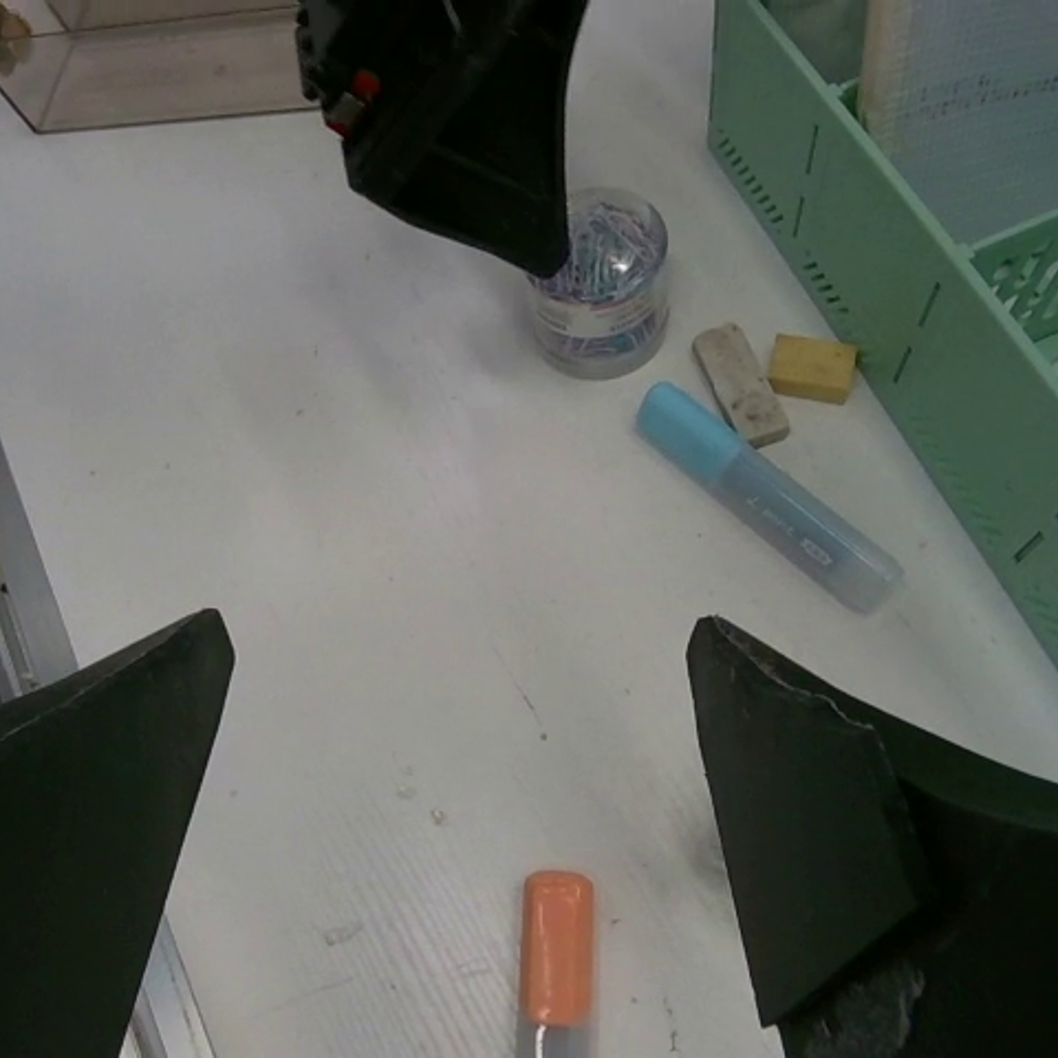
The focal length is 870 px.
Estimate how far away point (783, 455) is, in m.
0.345
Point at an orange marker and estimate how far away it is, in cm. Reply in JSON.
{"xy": [560, 898], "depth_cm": 28.3}
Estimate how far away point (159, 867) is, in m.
0.122
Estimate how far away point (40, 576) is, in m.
0.386
